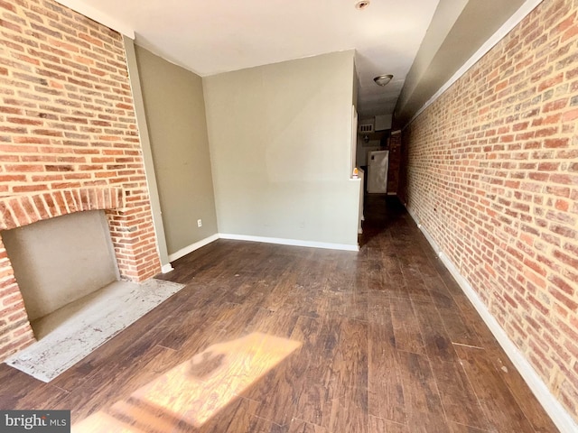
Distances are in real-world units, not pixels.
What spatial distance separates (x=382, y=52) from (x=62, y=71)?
3449 mm

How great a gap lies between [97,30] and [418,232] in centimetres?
504

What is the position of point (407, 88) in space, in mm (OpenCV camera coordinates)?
(2095, -2254, 4074)

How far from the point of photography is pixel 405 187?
6.33 metres

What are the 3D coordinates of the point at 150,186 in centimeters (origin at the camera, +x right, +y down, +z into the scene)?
(-165, -36, 275)

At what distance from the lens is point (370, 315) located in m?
2.02

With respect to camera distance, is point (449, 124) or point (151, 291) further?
point (449, 124)

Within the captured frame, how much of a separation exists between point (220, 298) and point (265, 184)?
1971 millimetres

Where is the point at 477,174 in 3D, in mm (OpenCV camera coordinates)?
(1799, -401, 2207)

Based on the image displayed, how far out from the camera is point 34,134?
5.88 feet

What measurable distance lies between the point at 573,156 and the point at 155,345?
9.27 ft

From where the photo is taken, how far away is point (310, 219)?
11.8 ft

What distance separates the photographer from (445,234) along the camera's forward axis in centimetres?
301

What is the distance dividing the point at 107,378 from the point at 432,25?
4.08 m

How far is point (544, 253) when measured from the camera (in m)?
1.34

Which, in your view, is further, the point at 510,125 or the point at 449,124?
the point at 449,124

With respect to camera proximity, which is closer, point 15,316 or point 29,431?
point 29,431

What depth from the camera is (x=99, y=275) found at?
2.56m

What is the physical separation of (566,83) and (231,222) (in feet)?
12.8

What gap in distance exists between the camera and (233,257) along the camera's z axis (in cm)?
333

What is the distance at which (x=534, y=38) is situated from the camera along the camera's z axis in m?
1.49

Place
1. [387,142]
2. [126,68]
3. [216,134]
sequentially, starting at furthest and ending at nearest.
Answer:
[387,142] → [216,134] → [126,68]

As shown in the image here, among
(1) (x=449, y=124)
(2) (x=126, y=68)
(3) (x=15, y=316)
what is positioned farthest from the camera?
(1) (x=449, y=124)
